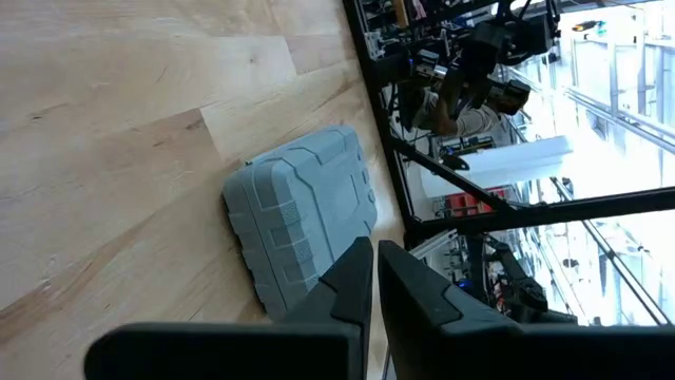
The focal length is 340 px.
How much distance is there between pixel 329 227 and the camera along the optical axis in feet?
0.859

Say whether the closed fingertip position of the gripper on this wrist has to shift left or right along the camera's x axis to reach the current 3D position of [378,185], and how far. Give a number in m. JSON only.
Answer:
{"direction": "right", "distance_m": 0.059}

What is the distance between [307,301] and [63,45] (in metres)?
0.166

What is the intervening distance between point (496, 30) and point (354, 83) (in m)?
0.233

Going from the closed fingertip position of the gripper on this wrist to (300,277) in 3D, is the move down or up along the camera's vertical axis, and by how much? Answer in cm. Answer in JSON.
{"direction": "down", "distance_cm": 3.7}

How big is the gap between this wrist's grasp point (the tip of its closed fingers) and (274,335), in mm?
77

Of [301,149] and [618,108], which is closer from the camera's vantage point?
[301,149]

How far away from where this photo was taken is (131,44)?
18.1 centimetres

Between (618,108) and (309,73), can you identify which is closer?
(309,73)

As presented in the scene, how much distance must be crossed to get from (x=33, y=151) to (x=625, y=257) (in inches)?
160.27

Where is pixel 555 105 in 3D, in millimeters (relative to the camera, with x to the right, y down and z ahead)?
(2253, -927, 3547)

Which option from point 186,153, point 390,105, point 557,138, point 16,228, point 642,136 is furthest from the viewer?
point 557,138

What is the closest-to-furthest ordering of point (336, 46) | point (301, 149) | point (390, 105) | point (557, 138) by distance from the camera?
point (301, 149) < point (336, 46) < point (390, 105) < point (557, 138)

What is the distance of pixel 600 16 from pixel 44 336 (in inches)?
165.91

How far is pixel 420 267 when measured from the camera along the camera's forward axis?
0.269 feet

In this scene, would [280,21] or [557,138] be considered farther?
[557,138]

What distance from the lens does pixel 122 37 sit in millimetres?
177

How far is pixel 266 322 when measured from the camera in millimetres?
249

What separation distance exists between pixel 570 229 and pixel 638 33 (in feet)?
5.743

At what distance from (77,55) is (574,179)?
163.46 inches

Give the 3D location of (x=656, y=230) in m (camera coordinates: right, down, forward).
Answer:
(2.652, 0.311, 2.833)

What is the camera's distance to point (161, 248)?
17.7cm

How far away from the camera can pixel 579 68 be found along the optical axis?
11.237 ft

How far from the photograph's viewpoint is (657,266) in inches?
111.60

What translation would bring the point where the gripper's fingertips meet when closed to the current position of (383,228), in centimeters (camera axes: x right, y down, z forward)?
(6.6, 4.3, 49.5)

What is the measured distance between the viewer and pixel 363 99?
635 mm

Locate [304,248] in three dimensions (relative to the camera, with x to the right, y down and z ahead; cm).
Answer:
(-2.4, 3.6, 22.6)
